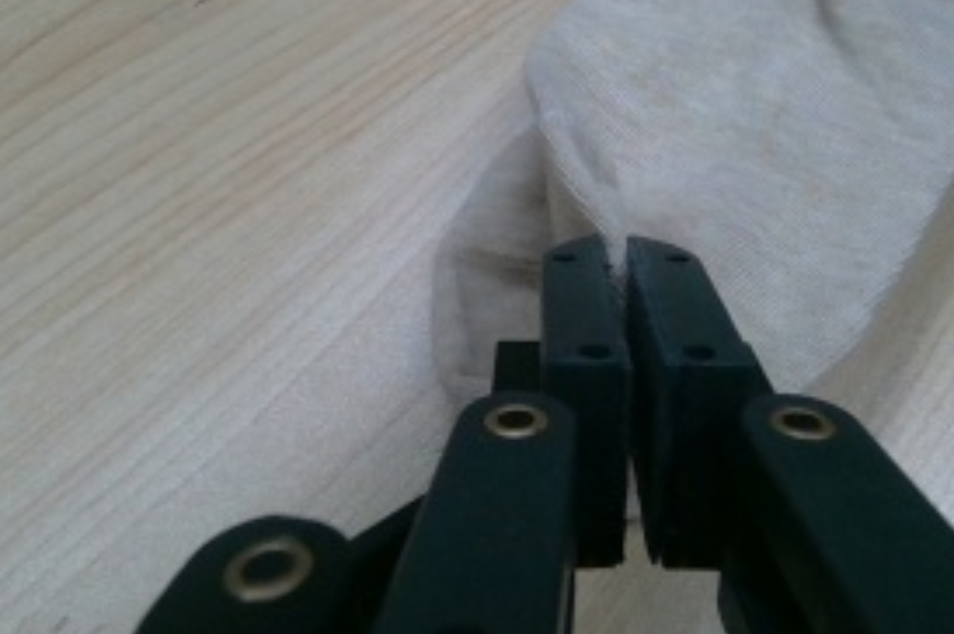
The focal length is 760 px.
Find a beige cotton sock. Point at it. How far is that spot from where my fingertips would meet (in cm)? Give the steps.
Where the fingertips would meet: at (604, 308), depth: about 11.4 cm
Beige cotton sock: at (767, 57), depth: about 16.4 cm
Forward = object depth - fingertip depth = 16.4 - 11.4 = 5.0 cm
Right of the fingertips: about 4.0 cm
Down from the fingertips: about -5.1 cm
Distance = sqrt(forward^2 + right^2 + down^2) = sqrt(5.0^2 + 4.0^2 + (-5.1)^2) = 8.2 cm
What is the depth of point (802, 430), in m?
0.074
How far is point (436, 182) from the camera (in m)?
0.169
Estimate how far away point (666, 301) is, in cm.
9.0
